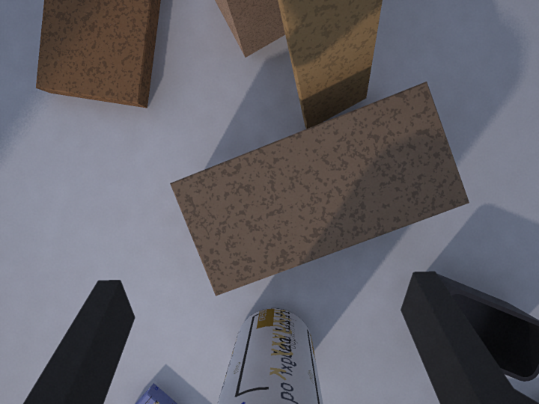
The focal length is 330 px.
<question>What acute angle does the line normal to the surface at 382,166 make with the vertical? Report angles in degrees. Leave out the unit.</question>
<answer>0</answer>
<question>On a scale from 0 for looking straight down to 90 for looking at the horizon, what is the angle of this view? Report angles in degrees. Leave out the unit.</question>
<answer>5</answer>
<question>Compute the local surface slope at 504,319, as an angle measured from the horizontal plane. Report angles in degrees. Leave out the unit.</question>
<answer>0</answer>
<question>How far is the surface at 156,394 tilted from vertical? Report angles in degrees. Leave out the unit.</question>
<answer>1</answer>
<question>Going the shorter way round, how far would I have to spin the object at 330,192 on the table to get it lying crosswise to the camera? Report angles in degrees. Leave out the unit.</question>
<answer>21</answer>
